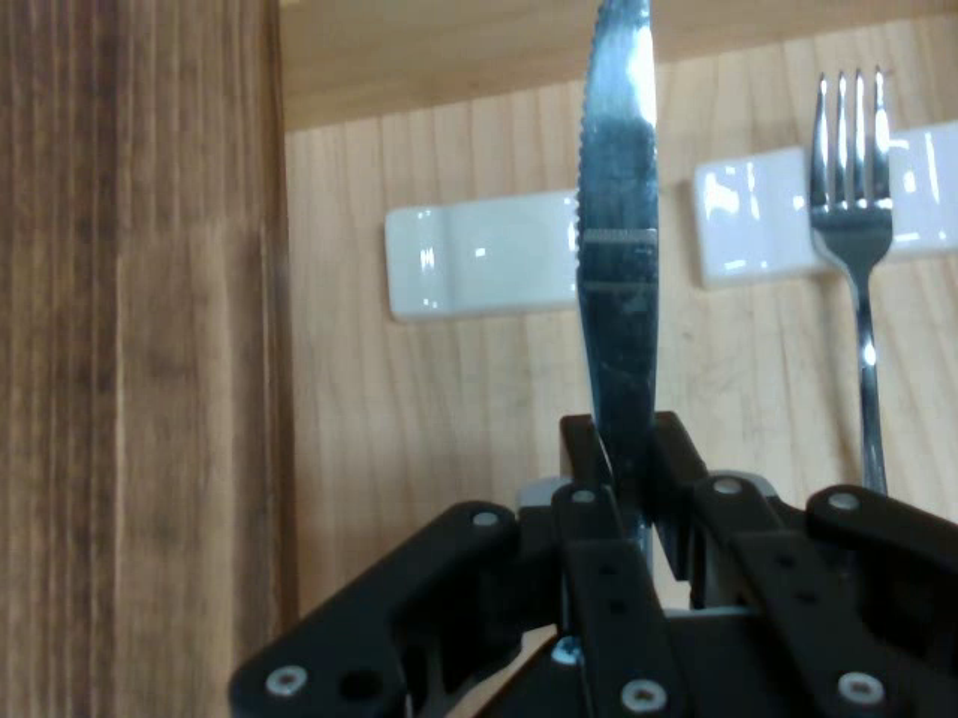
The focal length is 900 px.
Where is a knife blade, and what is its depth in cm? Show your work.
Position in the image: (620, 253)
Opposite edges: (577, 240), (657, 240)
Size in the image = 657 - 577 = 80 px
True size: about 1.5 cm
Distance = focal length * true size / size in the image = 900 * 1.5 / 80 = 16.9 cm
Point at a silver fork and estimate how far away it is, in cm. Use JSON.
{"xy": [855, 165], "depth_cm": 31.5}
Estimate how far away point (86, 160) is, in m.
0.288
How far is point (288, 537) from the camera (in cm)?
25.7
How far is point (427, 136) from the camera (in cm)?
38.0
